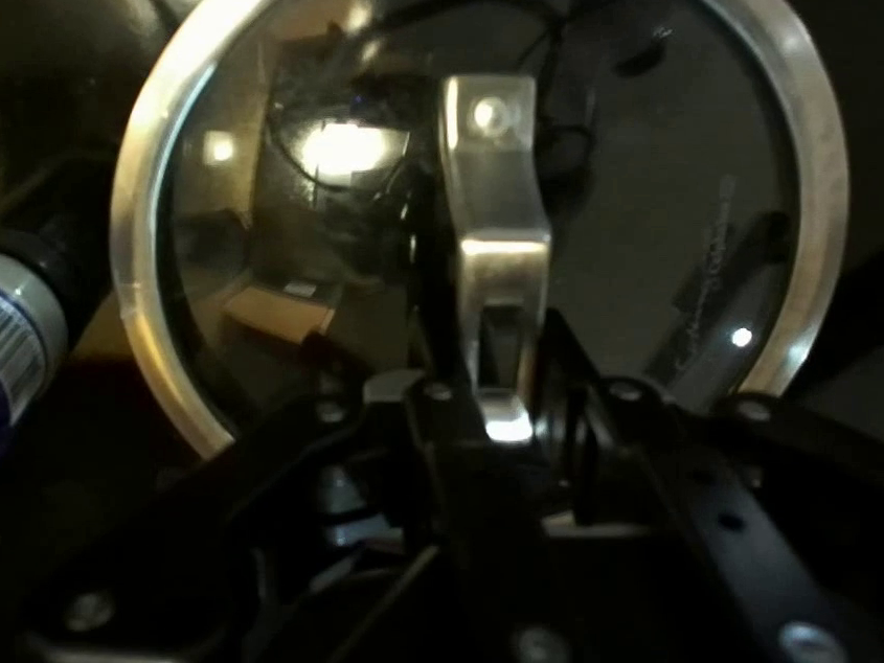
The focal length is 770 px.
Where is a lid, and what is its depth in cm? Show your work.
Location: (281, 162)
Endpoints: (115, 195), (840, 130)
Size in the image = sqrt((840 - 115)**2 + (195 - 130)**2) = 728 px
Actual size ~ 17.0 cm
Depth = focal length * actual size / size in the image = 770 * 17.0 / 728 = 18.0 cm
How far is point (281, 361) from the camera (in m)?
0.20
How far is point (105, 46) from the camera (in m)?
0.18
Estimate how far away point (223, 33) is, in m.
0.17
